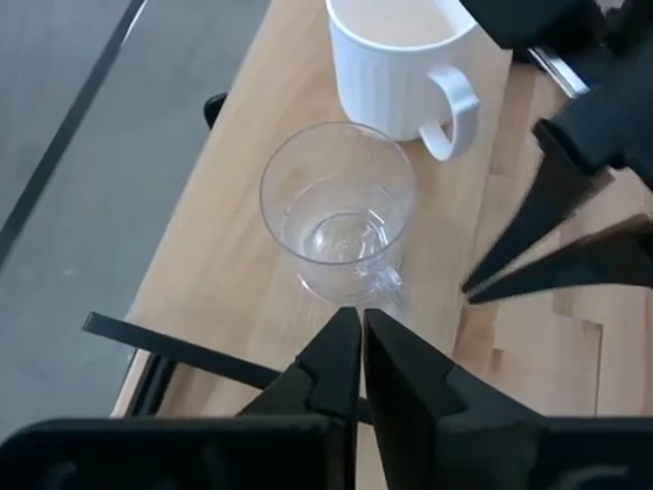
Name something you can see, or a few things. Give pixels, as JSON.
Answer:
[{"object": "clear cup", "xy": [338, 223]}]

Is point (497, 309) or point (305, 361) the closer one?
point (305, 361)

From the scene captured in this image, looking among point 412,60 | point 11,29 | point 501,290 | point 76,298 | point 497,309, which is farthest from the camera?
point 11,29

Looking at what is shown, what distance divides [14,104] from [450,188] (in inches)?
80.31

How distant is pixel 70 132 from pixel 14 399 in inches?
37.71

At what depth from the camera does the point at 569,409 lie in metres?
0.36

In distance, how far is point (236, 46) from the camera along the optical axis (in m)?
1.73

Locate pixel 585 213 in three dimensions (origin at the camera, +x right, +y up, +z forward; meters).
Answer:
(0.254, 0.031, 0.432)

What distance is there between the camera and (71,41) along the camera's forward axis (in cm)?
184.5

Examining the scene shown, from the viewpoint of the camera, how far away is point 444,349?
0.25 m

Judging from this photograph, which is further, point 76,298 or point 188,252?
point 76,298

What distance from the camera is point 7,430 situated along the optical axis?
1246 mm

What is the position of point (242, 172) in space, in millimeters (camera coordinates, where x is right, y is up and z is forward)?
(-58, 51, 307)

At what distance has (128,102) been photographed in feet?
5.49

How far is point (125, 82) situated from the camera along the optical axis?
1717 millimetres

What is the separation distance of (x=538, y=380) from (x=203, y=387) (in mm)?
294

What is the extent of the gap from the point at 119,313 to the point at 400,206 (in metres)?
1.29

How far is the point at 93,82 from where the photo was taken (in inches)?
68.34
